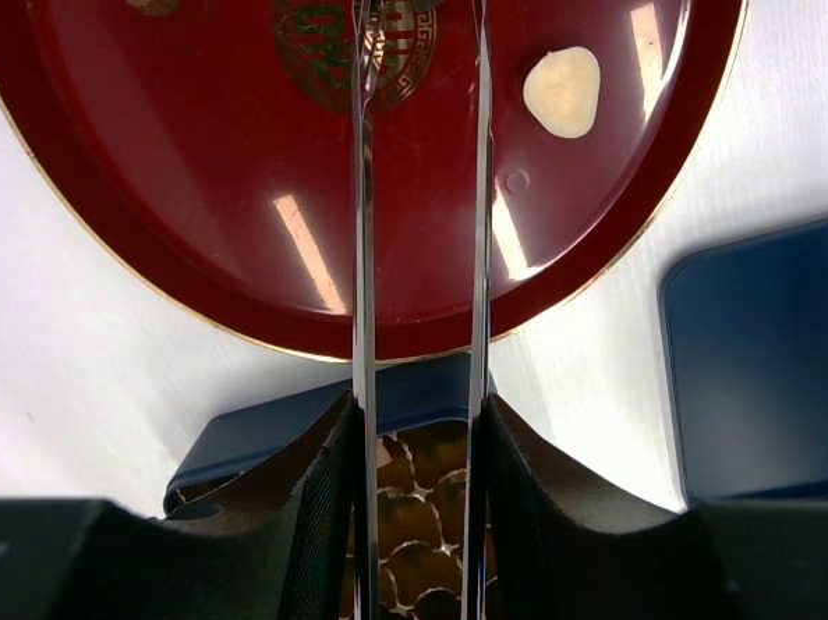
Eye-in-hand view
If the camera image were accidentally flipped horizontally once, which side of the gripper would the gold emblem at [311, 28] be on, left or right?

Right

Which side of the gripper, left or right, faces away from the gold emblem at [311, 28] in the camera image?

Right

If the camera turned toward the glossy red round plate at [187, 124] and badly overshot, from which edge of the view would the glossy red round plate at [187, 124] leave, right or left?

Right

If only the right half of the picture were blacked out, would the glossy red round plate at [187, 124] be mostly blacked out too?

No

